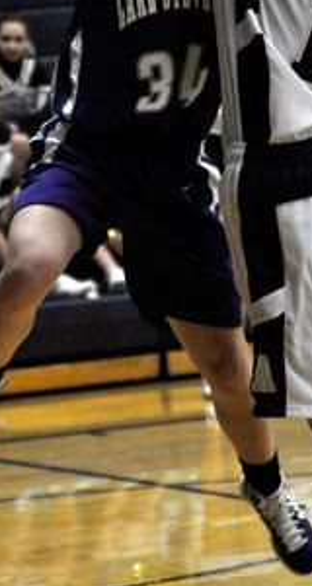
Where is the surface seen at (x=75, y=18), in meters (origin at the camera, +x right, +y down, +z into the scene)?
(-0.16, -0.53, 6.48)

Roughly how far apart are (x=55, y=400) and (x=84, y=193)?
6.23 metres

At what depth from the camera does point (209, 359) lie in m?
6.60

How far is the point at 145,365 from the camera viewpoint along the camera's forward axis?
515 inches

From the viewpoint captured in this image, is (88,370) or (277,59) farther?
(88,370)

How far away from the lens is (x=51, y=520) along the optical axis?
352 inches

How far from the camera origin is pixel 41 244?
20.5 ft

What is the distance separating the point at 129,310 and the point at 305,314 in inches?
297

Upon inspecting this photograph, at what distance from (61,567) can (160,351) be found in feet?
17.2

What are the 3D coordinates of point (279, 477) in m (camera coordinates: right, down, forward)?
(0.25, 0.38, 6.84)

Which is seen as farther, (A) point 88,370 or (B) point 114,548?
(A) point 88,370

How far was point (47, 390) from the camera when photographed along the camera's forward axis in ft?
42.1

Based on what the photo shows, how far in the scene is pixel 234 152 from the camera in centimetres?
564

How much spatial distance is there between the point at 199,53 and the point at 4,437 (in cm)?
515

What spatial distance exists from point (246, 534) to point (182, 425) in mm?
3076

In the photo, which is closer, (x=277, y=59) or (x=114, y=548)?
(x=277, y=59)

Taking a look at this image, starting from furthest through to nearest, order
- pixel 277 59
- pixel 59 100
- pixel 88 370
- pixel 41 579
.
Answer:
pixel 88 370 > pixel 41 579 > pixel 59 100 > pixel 277 59

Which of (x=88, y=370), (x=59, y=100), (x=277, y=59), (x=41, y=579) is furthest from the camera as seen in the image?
(x=88, y=370)

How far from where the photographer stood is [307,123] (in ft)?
18.3

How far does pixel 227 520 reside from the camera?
8.68 m

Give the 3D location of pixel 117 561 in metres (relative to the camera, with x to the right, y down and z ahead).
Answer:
(-0.09, 0.64, 7.98)

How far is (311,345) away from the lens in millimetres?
5488

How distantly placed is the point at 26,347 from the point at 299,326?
734 cm
